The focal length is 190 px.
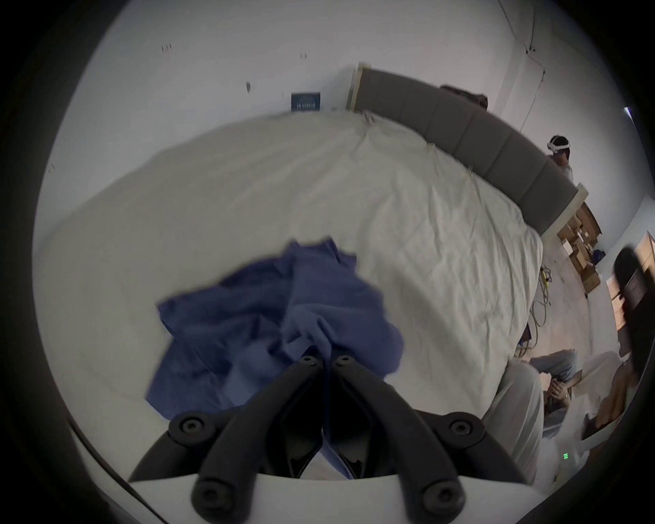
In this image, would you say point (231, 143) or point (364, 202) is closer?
point (364, 202)

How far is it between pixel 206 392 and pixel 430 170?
75.2cm

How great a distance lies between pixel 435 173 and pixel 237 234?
0.600 metres

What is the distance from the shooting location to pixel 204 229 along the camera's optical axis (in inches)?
11.53

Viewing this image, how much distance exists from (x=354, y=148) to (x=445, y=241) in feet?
1.280

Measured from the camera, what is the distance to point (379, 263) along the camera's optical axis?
0.308 meters

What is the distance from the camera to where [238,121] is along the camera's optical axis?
650 millimetres

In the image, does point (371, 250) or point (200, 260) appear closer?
point (200, 260)

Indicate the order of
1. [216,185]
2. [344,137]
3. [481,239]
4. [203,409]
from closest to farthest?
[203,409], [216,185], [481,239], [344,137]

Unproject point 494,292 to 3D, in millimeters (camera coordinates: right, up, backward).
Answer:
(360, -65, -314)

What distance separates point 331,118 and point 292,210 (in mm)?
671

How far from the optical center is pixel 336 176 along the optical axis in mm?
423

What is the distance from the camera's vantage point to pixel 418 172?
50.9cm

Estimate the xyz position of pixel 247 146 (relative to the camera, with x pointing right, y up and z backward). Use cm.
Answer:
(-24.3, 34.8, -48.2)

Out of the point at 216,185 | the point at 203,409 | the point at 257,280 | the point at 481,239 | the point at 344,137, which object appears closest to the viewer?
the point at 203,409

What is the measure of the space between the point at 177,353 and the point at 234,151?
0.528 metres

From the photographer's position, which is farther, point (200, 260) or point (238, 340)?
point (200, 260)

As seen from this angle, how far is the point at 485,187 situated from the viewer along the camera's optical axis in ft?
1.691

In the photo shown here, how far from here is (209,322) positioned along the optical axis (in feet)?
0.662

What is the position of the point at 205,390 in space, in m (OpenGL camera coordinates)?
(-0.139, -0.145, -0.158)

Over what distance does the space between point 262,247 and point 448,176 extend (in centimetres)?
62.7

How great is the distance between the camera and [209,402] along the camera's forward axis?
0.498 ft

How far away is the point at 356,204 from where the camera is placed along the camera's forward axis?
0.378m
